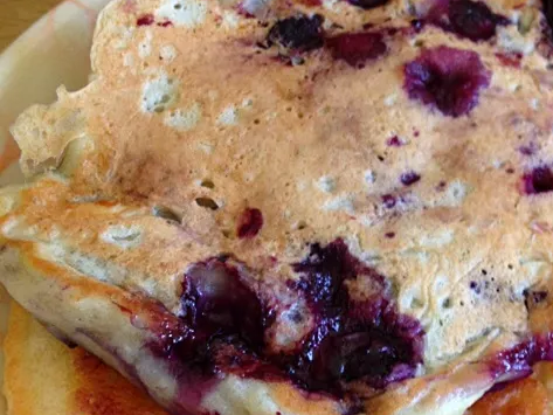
- distance camera the blueberry at pixel (222, 303)
Report lengths in centimetres. Answer in a sentence.
- The distance between the lens and the blueberry at pixel (222, 303) is 19.5cm.
- Depth to the surface at (39, 387), please. Report lengths in centimetres. Answer in a sentence.
- The camera sees the surface at (39, 387) at a depth of 20.3cm.
- Distance between the blueberry at pixel (222, 303) and the surface at (135, 188) please
Report lengths in centimetres. Answer in a sentence.
- Measured in 3D, the distance from the blueberry at pixel (222, 303) to the surface at (135, 188) is 2.3cm.
- what is distance of the surface at (135, 188) to the camera
Report lengths in centimetres. Answer in a sentence.
- The depth of the surface at (135, 188) is 20.3cm.
